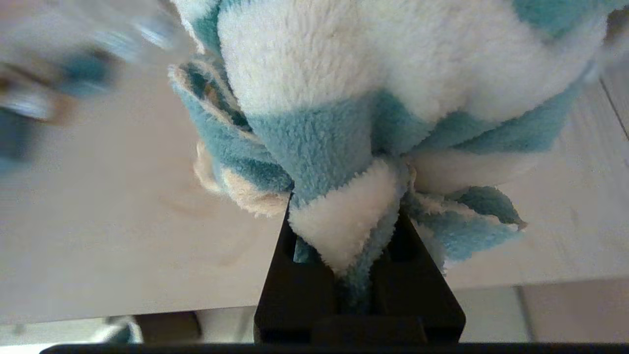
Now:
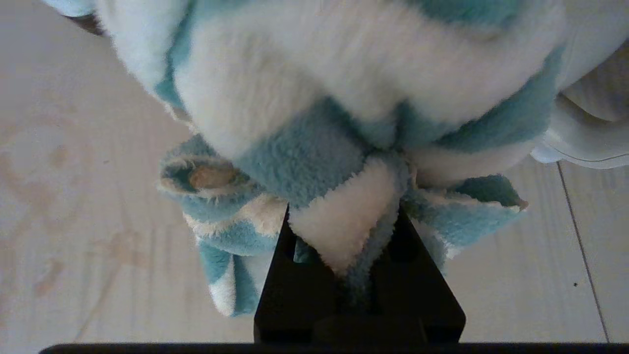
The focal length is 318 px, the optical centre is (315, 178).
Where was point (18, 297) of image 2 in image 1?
[218, 196]
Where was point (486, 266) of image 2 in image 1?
[556, 162]
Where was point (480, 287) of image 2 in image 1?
[552, 176]
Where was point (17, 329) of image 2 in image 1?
[217, 216]
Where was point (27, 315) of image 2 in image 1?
[223, 208]
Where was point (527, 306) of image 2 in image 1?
[593, 190]
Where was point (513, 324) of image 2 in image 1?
[582, 204]
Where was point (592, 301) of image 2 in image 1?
out of view
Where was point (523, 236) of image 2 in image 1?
[584, 140]
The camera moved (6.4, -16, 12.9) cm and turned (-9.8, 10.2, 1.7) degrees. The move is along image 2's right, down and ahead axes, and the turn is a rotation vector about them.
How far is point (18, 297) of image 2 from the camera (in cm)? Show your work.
In image 1: (218, 196)
Lens distortion: small
Without the rotation = (218, 196) rotated by (9.8, -10.2, -1.7) degrees = (151, 145)
Shift in y = 145 − 297 = -152 px
Pixels from centre = 145 − 178 = -33 px
Depth = (focal length × move down − pixels from centre × move ahead) ÷ shift = (318 × (-16) − (-33) × 12.9) ÷ (-152) = (-5088 − (-425.7)) ÷ (-152) = -4662.3 ÷ (-152) = 30.7 cm
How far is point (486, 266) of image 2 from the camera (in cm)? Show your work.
In image 1: (556, 162)
Lens distortion: small
Without the rotation = (556, 162) rotated by (9.8, -10.2, -1.7) degrees = (480, 105)
Shift in y = 105 − 266 = -161 px
Pixels from centre = 105 − 178 = -73 px
Depth = (focal length × move down − pixels from centre × move ahead) ÷ shift = (318 × (-16) − (-73) × 12.9) ÷ (-161) = (-5088 − (-941.7)) ÷ (-161) = -4146.3 ÷ (-161) = 25.8 cm
